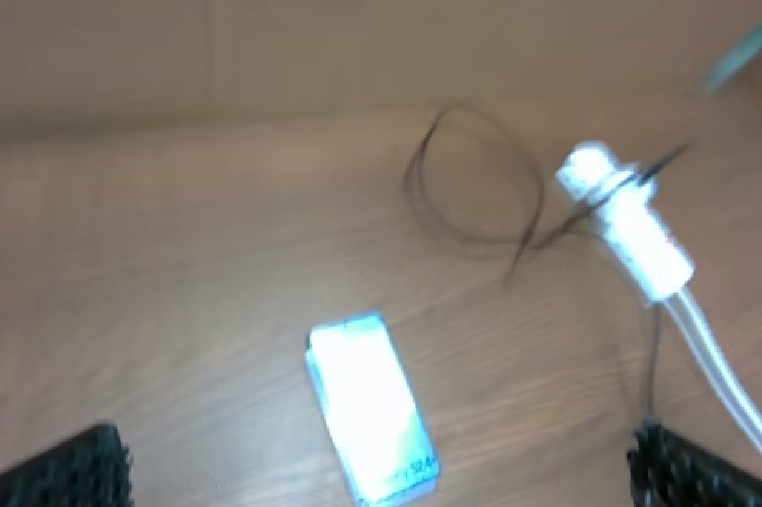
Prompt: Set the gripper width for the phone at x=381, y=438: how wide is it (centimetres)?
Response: 8.2 centimetres.

